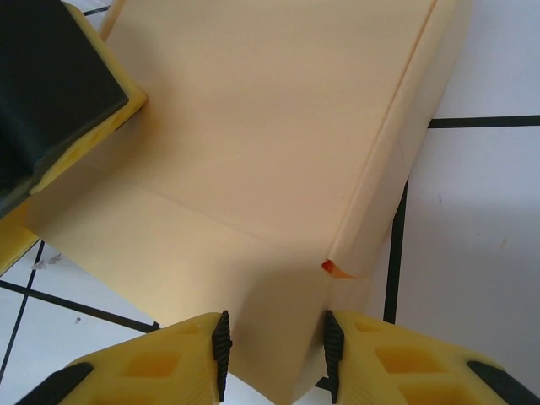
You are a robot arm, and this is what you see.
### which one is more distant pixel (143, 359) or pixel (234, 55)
Ranking pixel (143, 359) and pixel (234, 55) by depth, the farther comes out as pixel (234, 55).

